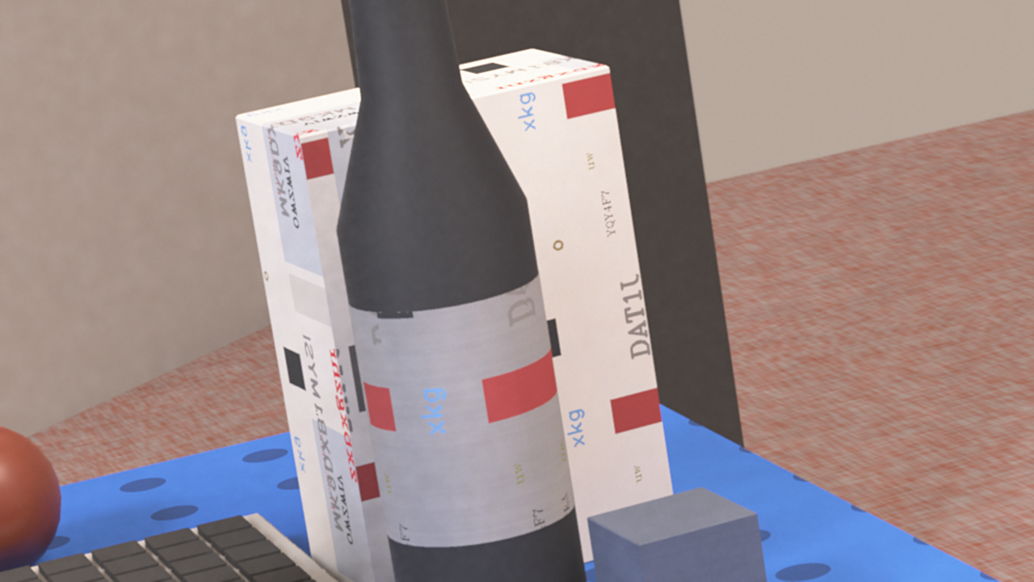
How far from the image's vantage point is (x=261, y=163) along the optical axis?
1.253 m

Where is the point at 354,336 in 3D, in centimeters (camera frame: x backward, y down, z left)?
(-118.6, 1.4, 5.0)

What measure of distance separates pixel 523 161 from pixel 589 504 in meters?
0.119

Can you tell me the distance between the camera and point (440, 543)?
1.178 meters

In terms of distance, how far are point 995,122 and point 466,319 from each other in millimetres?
5115

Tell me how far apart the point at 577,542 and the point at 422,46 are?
166 mm

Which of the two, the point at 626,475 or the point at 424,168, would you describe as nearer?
the point at 424,168

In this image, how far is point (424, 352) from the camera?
1163 millimetres

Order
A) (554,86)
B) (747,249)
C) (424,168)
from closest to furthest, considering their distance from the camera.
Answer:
(424,168) → (554,86) → (747,249)

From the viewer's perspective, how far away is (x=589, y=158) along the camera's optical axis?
1.252 meters

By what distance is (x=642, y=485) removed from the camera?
4.192 feet

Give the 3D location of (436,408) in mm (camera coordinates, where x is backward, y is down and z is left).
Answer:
(-1166, 36, 24)

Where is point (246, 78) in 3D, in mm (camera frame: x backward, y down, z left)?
(-5539, -307, 391)

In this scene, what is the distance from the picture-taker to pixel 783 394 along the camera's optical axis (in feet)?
15.648

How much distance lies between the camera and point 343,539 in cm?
126.4

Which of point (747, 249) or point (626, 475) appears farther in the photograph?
point (747, 249)

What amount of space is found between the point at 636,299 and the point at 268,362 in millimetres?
4110

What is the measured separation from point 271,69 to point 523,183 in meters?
4.365

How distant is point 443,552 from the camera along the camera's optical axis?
1179mm

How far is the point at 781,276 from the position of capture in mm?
5385

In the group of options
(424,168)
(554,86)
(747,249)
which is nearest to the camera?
(424,168)

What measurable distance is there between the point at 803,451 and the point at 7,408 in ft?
3.907

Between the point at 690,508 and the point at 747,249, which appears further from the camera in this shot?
the point at 747,249
